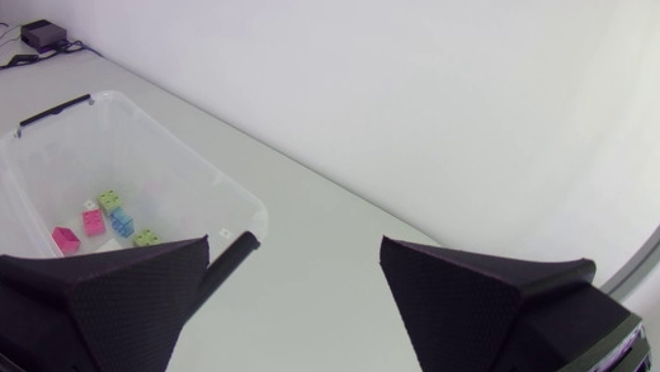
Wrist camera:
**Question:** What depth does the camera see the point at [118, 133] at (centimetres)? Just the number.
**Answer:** 30.1

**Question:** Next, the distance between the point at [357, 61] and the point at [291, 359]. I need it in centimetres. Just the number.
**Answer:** 51.0

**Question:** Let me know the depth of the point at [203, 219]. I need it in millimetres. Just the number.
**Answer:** 301

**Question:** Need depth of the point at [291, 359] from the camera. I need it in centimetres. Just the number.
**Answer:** 33.7

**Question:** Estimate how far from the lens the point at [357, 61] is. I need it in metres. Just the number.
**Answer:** 0.510

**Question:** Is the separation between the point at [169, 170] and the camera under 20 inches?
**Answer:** yes

